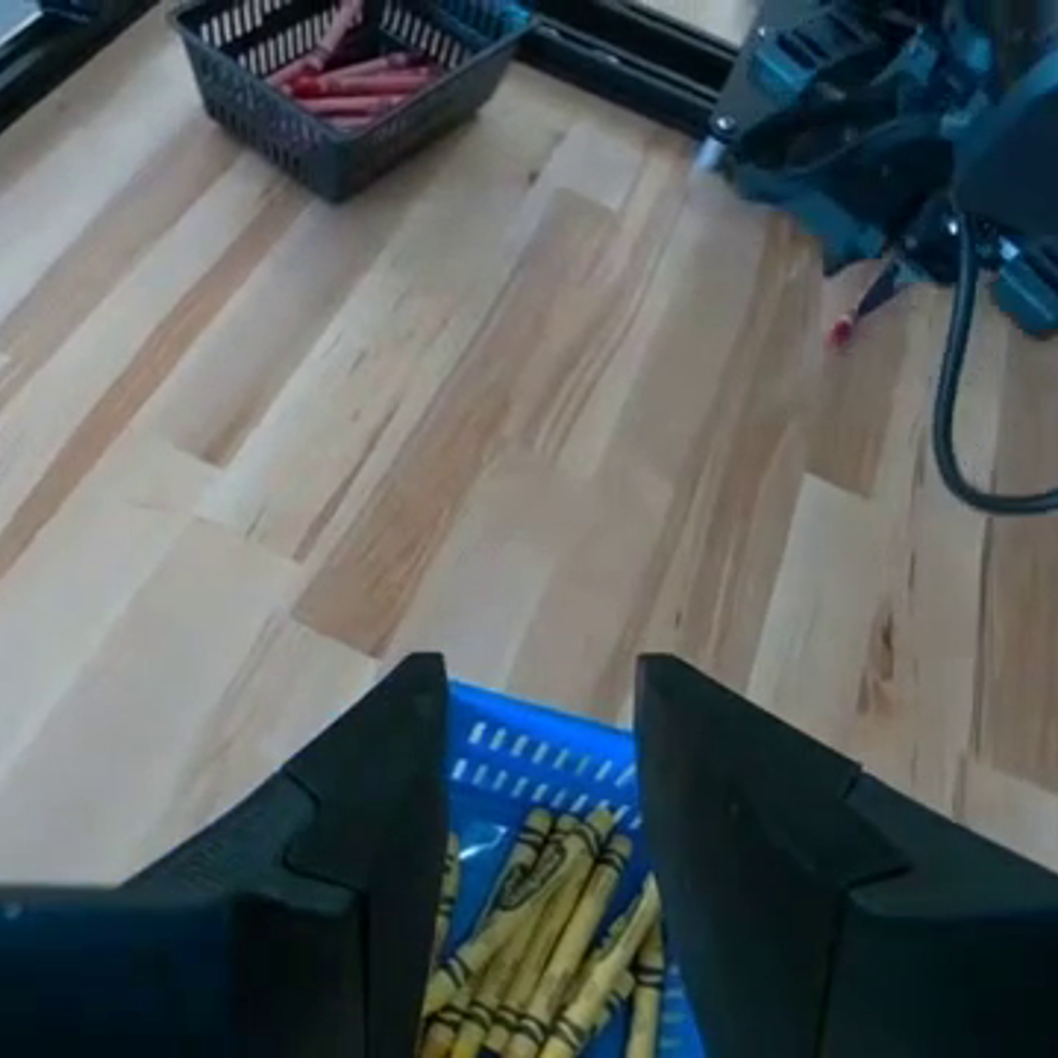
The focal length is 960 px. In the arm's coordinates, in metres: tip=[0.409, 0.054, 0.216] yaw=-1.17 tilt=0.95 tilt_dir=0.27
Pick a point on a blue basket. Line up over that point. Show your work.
Blue basket: pixel (533, 759)
Going straight down, the gripper lands at: (371, 998)
Gap right in the image: about 0.046 m
Gap up in the image: about 0.066 m
Image right, in the arm's axes = (cos(yaw), sin(yaw)) = (cos(-1.17), sin(-1.17)) = (0.390, -0.921)
Image up, in the arm's axes = (-sin(yaw), cos(yaw)) = (0.921, 0.390)
Move = gap right * image right + gap up * image up = 0.046 * (0.390, -0.921) + 0.066 * (0.921, 0.390) = (0.079, -0.017) m
Target = tip + move = (0.409, 0.054) + (0.079, -0.017) = (0.488, 0.037) m
Length of the move = sqrt(0.079^2 + (-0.017)^2) = 0.081 m
Lined up already (within 0.02 m)? 0.081 >= 0.02, so no
